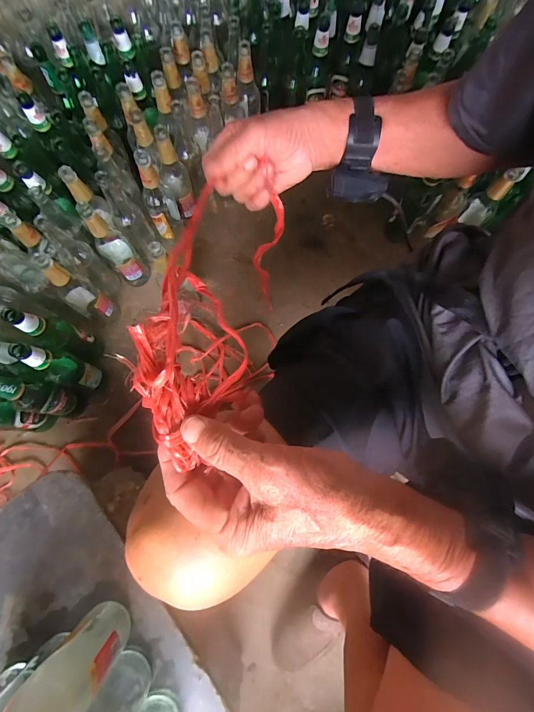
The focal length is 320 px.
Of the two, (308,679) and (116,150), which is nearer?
(308,679)

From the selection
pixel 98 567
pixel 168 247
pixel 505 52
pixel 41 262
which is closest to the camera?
pixel 505 52

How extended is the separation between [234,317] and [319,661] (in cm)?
74.2

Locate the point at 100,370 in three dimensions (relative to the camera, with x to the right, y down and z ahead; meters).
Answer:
(-0.390, 0.035, 0.761)

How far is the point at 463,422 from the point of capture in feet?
0.957

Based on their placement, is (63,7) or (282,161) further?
(63,7)

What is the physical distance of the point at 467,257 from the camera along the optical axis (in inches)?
13.32

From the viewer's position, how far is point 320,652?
0.627 meters

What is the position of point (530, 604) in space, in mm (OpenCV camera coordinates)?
(150, 141, 184)

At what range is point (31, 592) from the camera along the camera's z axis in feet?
1.581

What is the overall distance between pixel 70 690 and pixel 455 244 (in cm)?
62.7

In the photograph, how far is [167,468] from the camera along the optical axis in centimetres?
21.8

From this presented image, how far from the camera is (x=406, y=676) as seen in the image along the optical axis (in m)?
0.310

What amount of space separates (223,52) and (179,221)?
1.562ft

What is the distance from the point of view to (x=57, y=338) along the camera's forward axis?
0.653 meters

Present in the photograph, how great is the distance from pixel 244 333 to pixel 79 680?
0.620m

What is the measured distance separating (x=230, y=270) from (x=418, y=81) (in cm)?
70.2

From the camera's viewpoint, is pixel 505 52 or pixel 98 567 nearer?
pixel 505 52

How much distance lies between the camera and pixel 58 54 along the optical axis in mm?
742

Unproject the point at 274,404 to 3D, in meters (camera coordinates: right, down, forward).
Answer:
(0.007, 0.044, 0.294)

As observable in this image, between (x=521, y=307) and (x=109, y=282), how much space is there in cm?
79.9

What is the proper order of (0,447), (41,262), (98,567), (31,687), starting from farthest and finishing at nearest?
1. (0,447)
2. (41,262)
3. (98,567)
4. (31,687)

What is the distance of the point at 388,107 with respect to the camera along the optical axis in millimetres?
351
